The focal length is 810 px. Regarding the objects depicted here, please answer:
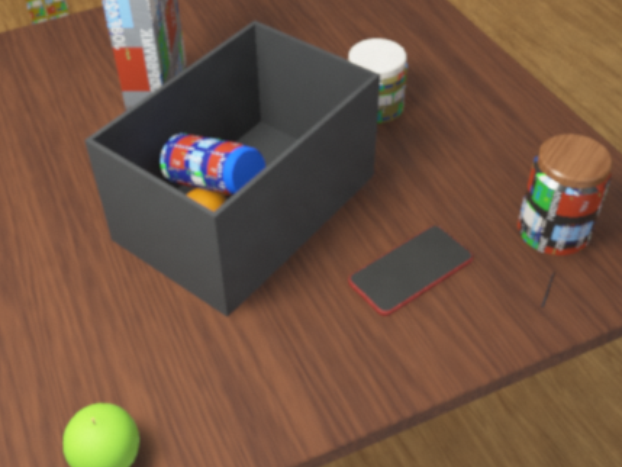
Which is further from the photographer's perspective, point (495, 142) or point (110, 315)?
point (495, 142)

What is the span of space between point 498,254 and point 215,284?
35.2cm

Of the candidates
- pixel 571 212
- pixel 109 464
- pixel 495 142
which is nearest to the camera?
pixel 109 464

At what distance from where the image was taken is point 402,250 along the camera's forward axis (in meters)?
1.01

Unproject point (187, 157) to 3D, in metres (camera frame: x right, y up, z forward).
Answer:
(-0.148, 0.091, 0.962)

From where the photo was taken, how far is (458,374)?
89.6 cm

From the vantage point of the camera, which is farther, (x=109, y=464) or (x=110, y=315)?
(x=110, y=315)

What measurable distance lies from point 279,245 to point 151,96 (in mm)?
236

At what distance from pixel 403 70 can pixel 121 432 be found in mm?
634

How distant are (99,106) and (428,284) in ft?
1.90

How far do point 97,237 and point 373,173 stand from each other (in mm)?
376

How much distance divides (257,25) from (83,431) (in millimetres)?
564

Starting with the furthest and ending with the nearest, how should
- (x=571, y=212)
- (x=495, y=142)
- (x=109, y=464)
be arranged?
(x=495, y=142)
(x=571, y=212)
(x=109, y=464)

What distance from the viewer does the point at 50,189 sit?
109.3cm

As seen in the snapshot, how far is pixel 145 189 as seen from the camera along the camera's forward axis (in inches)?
34.68

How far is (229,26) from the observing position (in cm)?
135.6

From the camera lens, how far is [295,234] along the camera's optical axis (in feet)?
3.25

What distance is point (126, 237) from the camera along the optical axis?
3.256 ft

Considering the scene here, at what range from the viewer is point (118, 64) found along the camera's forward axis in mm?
990

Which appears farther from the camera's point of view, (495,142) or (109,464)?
(495,142)

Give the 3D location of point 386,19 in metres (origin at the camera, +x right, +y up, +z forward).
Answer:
(0.127, 0.360, 1.363)

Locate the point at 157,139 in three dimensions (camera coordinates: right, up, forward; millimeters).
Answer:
(-192, 117, 1002)

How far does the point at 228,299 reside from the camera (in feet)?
3.04
